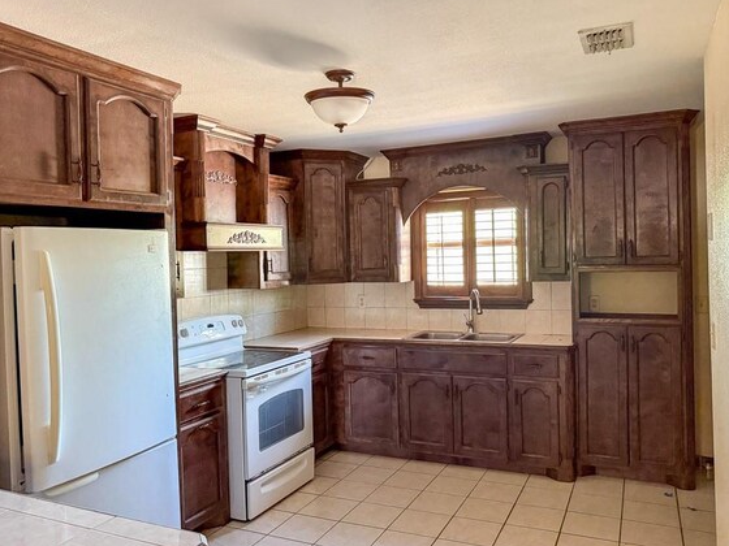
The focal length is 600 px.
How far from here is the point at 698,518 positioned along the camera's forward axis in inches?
129

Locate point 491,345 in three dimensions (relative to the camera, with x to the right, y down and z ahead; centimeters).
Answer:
(85, 48, 401)

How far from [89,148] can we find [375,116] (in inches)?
70.3

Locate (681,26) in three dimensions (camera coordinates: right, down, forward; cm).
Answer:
(119, -93, 222)

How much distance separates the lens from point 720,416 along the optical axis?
2397 millimetres

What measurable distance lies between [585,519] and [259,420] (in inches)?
74.9

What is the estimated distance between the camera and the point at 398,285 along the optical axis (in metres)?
4.96

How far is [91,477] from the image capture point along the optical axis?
218 cm

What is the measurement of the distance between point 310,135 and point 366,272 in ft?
3.91

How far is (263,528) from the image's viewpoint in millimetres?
3314

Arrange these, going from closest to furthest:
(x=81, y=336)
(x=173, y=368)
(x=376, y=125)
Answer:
(x=81, y=336) → (x=173, y=368) → (x=376, y=125)

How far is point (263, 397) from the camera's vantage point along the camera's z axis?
11.6 feet

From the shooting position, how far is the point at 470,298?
181 inches

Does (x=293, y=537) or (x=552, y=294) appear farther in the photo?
(x=552, y=294)

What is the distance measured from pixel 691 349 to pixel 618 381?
469 mm

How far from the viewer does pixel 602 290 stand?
13.8 feet

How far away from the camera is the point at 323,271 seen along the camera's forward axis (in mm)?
4716

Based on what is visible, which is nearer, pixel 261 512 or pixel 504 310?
pixel 261 512

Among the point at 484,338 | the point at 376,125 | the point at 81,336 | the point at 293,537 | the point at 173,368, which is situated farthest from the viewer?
the point at 484,338

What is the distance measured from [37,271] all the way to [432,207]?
11.0 ft

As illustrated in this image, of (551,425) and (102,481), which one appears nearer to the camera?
(102,481)

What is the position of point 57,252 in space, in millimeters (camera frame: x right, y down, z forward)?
(-1058, -70, 2056)

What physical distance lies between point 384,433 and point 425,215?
1.77m
